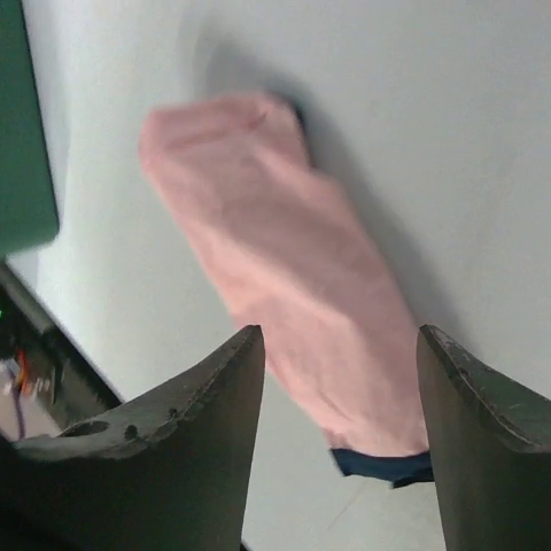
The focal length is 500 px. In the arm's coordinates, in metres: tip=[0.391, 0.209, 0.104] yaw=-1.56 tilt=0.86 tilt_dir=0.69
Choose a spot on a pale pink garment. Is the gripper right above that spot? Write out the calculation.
Pale pink garment: pixel (293, 263)
Going straight down, the gripper lands at: (455, 277)
Offset right in the image ≈ -0.065 m
Offset up in the image ≈ 0.003 m
Image right, in the arm's axes = (cos(yaw), sin(yaw)) = (cos(-1.56), sin(-1.56)) = (0.011, -1.000)
Image up, in the arm's axes = (-sin(yaw), cos(yaw)) = (1.000, 0.011)
Move = offset right × image right + offset up × image up = -0.065 × (0.011, -1.000) + 0.003 × (1.000, 0.011) = (0.002, 0.065) m
Target = tip + move = (0.391, 0.209) + (0.002, 0.065) = (0.393, 0.274) m
Length of the move = √(0.002² + 0.065²) = 0.065 m
Lined up (within 0.02 m)? 0.065 ≥ 0.02, so no
